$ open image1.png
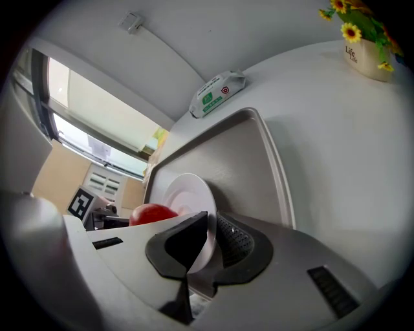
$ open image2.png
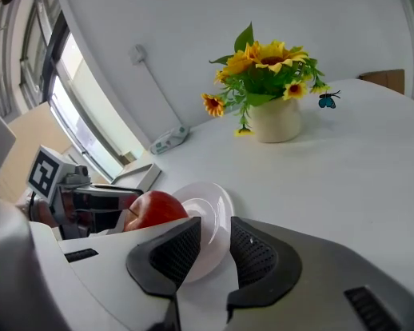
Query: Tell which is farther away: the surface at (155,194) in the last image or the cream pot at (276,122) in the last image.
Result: the cream pot at (276,122) in the last image
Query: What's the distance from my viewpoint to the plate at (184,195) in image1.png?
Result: roughly 15.2 cm
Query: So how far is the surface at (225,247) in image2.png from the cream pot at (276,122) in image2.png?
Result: roughly 19.1 cm
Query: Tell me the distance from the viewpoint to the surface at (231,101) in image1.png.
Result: roughly 22.6 cm
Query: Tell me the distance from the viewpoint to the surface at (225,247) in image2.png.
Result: roughly 11.6 cm
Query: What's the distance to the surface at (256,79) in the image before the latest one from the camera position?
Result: roughly 19.8 cm
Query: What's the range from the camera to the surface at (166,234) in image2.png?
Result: roughly 7.3 cm
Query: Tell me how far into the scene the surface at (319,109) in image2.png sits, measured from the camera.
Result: roughly 19.4 cm
